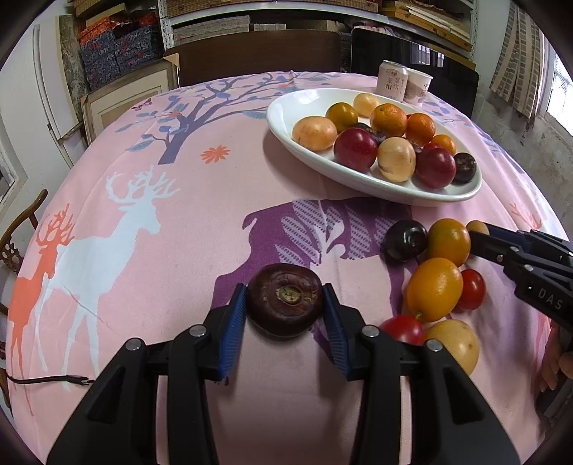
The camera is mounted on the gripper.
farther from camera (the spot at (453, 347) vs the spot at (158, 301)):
The spot at (158, 301)
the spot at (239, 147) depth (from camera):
22.5 centimeters
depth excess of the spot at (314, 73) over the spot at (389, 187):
32.0 centimeters
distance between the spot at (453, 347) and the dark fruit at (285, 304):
9.2 centimeters
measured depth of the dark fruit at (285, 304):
10.5 centimeters
